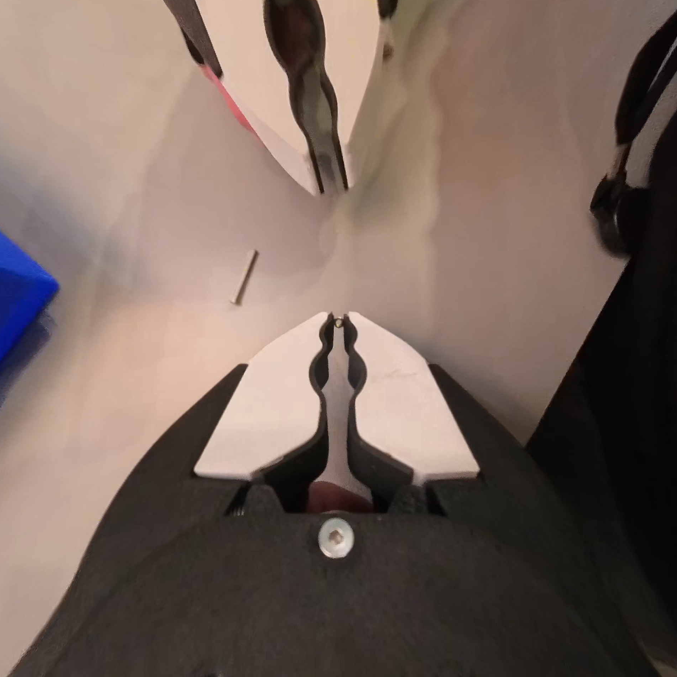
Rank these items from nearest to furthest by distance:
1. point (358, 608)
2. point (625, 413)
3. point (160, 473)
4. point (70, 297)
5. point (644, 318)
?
point (358, 608), point (160, 473), point (644, 318), point (625, 413), point (70, 297)

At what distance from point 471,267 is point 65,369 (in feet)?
0.865

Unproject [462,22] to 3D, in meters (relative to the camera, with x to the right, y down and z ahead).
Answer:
(0.077, -0.195, 0.177)

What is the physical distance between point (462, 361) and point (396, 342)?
2.88 inches

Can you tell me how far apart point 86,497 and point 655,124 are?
1.302 ft

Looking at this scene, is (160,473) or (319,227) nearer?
(160,473)

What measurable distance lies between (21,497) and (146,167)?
0.755ft

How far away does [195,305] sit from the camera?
182 mm

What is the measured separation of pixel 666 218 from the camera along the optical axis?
0.133 meters

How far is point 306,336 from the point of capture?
0.107 m

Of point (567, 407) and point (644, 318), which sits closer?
point (644, 318)

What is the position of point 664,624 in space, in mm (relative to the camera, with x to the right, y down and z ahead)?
(228, 199, 199)

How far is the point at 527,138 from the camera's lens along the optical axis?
0.543 feet

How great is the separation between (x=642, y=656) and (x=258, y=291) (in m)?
0.181

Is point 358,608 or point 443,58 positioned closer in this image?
point 358,608

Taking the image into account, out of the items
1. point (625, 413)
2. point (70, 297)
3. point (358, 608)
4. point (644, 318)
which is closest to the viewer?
point (358, 608)

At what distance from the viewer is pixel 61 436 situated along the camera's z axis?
0.184 m

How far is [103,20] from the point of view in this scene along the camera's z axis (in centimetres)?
21.0

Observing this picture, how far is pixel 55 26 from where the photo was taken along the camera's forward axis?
0.215 meters

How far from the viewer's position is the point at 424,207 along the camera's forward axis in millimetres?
170

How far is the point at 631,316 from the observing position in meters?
0.147

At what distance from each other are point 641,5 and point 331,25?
202mm

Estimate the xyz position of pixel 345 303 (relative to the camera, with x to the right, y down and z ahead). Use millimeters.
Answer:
(4, -21, 170)
